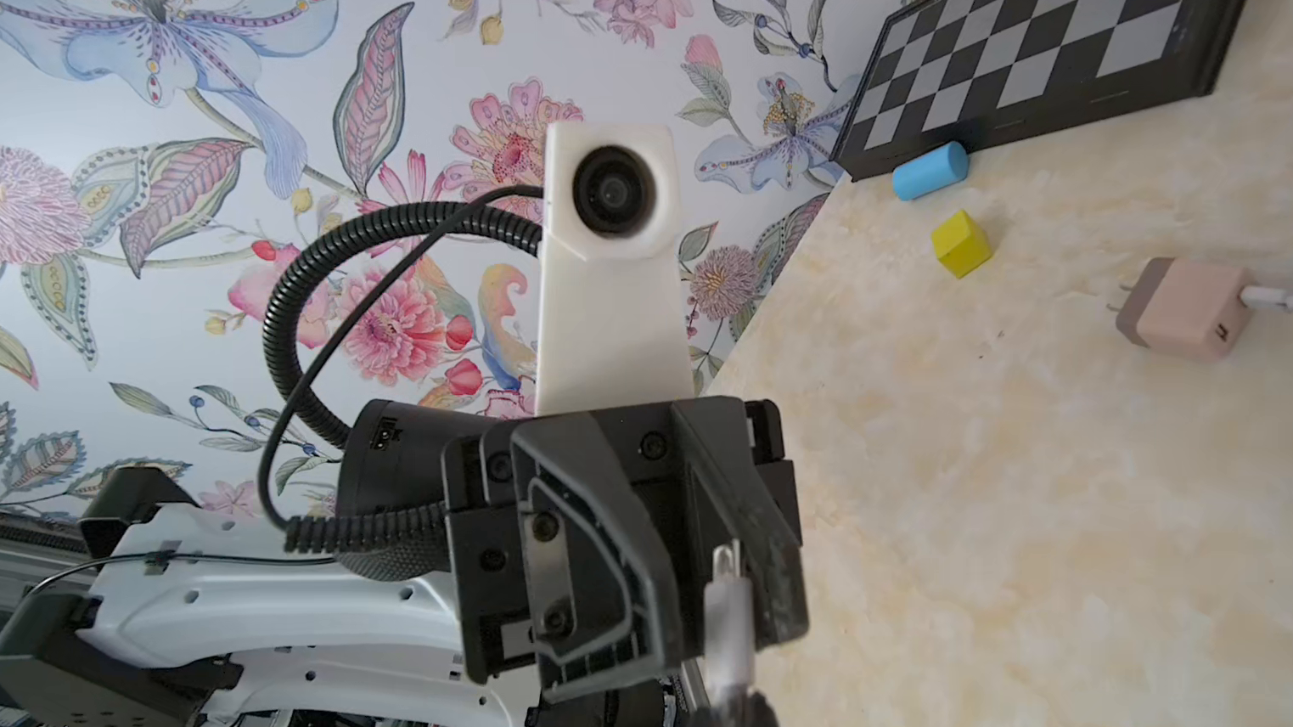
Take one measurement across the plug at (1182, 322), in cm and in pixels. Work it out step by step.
Real size: about 4.8 cm
Edges: (1178, 356), (1191, 260)
Size in the image = sqrt((1191 - 1178)^2 + (356 - 260)^2) = 97 px
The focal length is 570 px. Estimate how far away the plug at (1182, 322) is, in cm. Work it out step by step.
Depth = focal length * real size / size in the image = 570 * 4.8 / 97 = 28.2 cm
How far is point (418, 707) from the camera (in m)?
0.38
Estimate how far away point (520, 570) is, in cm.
14.9
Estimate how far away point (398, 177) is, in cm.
56.1
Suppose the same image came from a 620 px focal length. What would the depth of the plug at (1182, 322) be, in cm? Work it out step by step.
Depth = focal length * real size / size in the image = 620 * 4.8 / 97 = 30.7 cm
